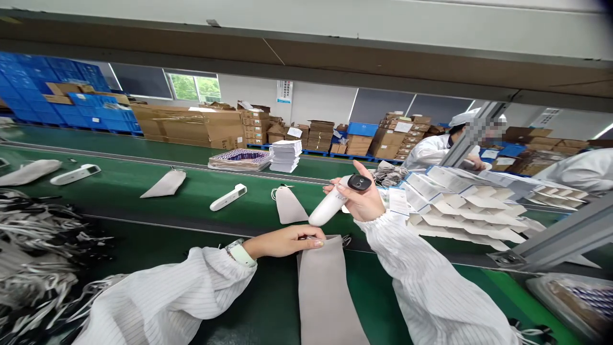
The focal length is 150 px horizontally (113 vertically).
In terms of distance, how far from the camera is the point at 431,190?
45.8 cm

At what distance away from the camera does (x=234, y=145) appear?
129.7 centimetres

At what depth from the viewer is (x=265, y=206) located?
0.454 meters

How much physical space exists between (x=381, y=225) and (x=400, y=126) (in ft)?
10.978

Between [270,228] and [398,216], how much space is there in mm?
292

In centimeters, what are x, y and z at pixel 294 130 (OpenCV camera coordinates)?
(-34.3, -118.6, 307.5)

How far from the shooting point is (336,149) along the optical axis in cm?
337.0

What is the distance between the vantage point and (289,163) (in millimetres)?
691

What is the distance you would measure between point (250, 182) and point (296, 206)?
0.276 meters

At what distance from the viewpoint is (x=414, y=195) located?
1.632ft

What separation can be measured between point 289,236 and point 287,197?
0.236 metres

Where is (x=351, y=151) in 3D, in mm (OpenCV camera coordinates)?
(903, -656, 3307)

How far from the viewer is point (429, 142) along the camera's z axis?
0.927m

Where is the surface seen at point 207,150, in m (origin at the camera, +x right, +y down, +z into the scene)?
(-0.766, -0.228, 1.107)

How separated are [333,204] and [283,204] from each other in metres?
0.229

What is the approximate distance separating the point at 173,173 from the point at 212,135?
1.974 feet

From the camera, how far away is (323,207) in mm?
265

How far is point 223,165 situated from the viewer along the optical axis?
2.206 ft
